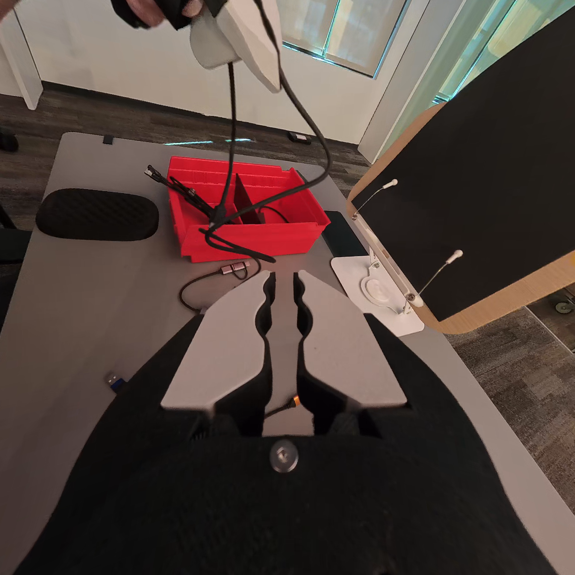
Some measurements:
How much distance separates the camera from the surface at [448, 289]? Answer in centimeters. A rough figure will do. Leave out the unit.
36
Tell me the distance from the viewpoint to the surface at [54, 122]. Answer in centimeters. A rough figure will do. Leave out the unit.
177
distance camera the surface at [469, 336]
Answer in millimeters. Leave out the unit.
1679
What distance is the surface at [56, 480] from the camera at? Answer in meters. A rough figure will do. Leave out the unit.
0.25
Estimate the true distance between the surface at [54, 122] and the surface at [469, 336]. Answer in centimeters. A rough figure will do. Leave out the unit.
335
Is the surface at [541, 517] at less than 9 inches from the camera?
nope
